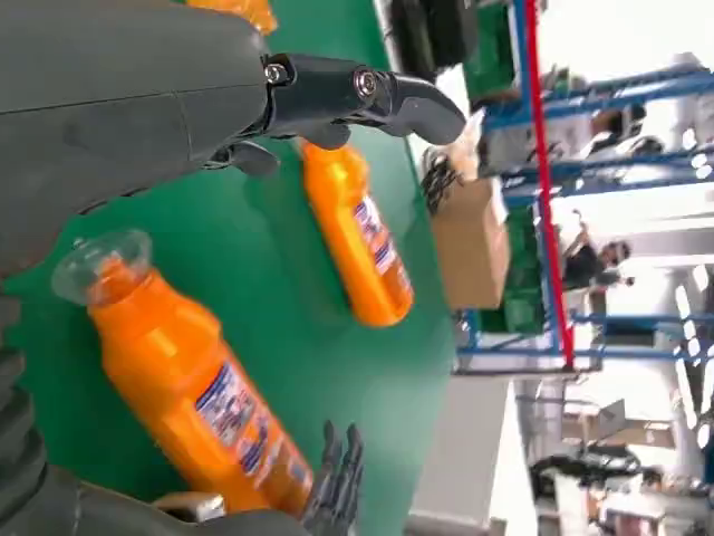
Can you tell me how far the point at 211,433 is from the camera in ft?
0.97

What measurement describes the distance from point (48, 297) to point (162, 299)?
0.219ft

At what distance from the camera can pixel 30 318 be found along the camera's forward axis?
0.26 meters

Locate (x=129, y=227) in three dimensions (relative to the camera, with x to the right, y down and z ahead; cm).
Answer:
(-15.7, -2.8, 32.7)

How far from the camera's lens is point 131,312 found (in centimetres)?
26.4

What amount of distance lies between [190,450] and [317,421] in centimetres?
24.9

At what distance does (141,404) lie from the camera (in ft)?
0.92

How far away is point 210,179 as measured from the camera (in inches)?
15.75

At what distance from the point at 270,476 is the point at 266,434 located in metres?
0.03

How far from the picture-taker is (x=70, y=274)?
0.839 feet

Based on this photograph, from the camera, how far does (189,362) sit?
0.28 meters

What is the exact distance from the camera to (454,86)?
1087 millimetres

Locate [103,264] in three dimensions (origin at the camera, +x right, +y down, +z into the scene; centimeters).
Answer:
(-13.9, -0.2, 25.8)

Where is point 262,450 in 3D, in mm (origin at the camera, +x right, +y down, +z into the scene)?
(-66, 128, 332)

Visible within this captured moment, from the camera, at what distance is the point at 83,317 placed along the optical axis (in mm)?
293
